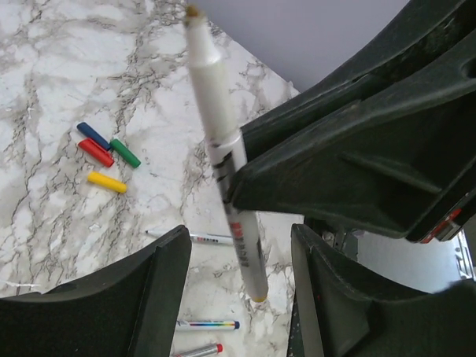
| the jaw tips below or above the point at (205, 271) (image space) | Above. |
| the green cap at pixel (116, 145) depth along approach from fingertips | 20.0 centimeters. |
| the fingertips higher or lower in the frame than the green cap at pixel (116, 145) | Lower. |
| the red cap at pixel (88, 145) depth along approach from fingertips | 18.5 centimeters. |
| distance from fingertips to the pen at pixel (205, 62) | 9.6 centimeters. |
